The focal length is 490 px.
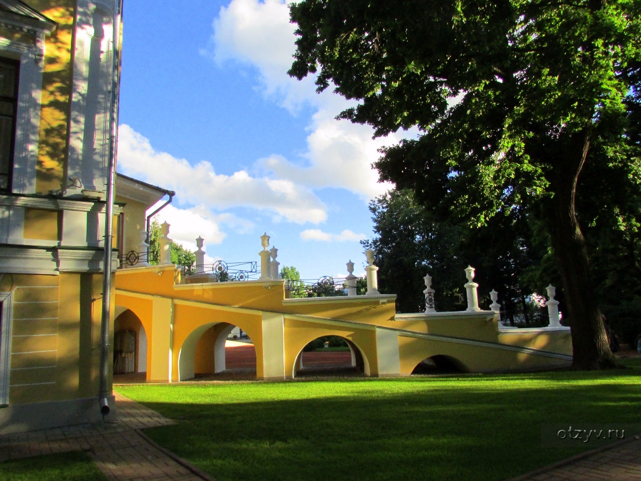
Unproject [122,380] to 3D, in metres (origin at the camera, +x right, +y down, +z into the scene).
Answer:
(-6.65, 4.71, 16.39)

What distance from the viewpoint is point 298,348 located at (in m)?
15.5

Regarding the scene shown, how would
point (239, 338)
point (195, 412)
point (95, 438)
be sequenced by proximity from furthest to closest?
point (239, 338) > point (195, 412) > point (95, 438)

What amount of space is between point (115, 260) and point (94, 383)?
205 cm

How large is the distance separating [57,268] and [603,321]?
47.5ft

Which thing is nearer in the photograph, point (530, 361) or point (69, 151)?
point (69, 151)

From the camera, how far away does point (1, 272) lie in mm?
7520

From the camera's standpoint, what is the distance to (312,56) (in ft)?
45.5

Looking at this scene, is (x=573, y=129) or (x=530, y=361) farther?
(x=530, y=361)

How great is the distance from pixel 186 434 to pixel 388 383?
21.3ft

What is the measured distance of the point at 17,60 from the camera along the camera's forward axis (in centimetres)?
827

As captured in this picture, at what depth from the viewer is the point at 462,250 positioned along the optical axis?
18797mm

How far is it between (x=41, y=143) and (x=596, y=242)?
2036 cm

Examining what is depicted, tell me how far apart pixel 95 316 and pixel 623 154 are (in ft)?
47.9

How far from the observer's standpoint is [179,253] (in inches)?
2352

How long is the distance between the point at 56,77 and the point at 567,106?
10.5m

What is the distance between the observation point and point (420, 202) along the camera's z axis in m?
17.0

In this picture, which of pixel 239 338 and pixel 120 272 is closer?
pixel 120 272

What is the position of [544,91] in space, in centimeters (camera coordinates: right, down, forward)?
(518, -345, 1127)

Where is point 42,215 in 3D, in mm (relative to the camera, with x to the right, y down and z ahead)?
(-4592, -409, 8039)

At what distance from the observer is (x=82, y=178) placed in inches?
331

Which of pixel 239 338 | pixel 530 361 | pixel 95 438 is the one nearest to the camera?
pixel 95 438

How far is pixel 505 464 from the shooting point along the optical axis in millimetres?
4871
